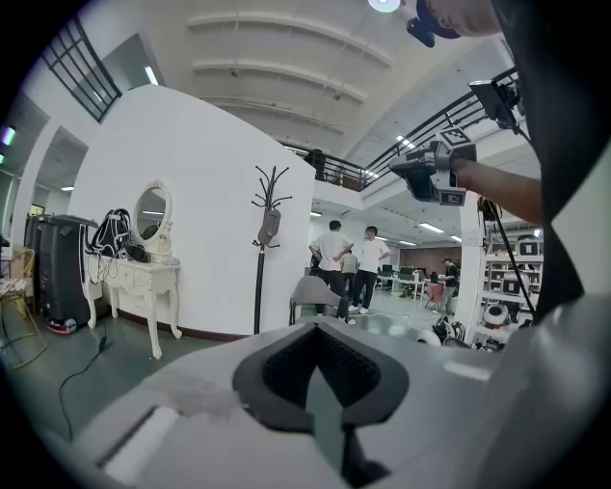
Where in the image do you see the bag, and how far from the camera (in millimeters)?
(270, 227), 1090 millimeters

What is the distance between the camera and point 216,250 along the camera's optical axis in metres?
1.297

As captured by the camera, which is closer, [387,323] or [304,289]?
[304,289]

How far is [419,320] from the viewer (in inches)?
100.54

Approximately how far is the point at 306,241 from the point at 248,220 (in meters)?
0.649

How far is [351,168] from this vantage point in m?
4.360

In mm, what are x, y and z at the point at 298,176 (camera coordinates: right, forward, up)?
(-85, 1587, 778)

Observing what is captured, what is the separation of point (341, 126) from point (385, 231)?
470.5 centimetres

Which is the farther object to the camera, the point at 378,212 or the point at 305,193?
the point at 378,212

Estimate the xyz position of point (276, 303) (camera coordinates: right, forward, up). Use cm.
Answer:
(-30.1, 140.7, -60.0)

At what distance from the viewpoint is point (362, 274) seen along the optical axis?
2947mm

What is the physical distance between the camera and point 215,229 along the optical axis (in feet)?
4.297

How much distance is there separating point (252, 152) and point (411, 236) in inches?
272.75

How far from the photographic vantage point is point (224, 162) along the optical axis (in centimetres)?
136.9

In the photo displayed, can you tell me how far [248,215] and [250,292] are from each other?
0.780m

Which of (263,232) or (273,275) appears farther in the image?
(273,275)

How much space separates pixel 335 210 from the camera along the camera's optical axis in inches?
174.34

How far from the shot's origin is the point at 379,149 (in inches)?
182.52
